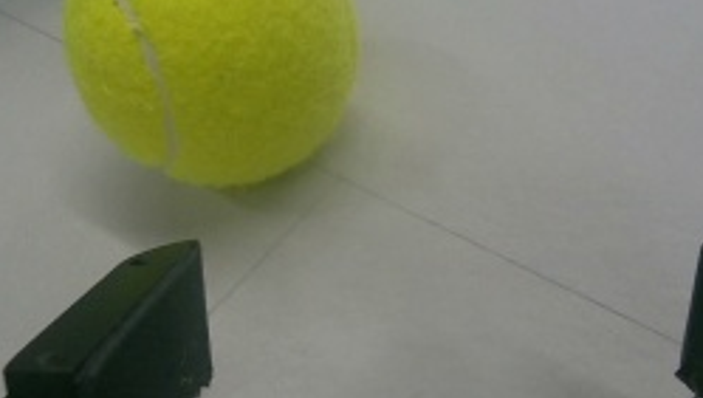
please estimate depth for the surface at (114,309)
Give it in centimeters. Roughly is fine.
Approx. 7 cm.
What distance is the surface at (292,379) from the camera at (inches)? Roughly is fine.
Approx. 5 in.
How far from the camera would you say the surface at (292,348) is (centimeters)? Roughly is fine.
Approx. 13 cm.
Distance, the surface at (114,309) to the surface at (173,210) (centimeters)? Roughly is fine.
Approx. 9 cm.
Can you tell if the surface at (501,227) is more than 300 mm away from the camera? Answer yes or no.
No.
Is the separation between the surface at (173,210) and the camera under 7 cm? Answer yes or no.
No.
